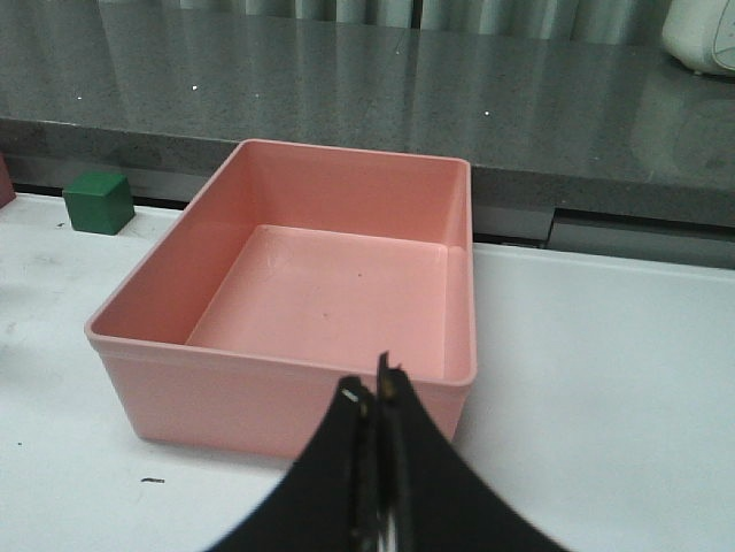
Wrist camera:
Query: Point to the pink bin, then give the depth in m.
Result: (288, 373), 0.33 m
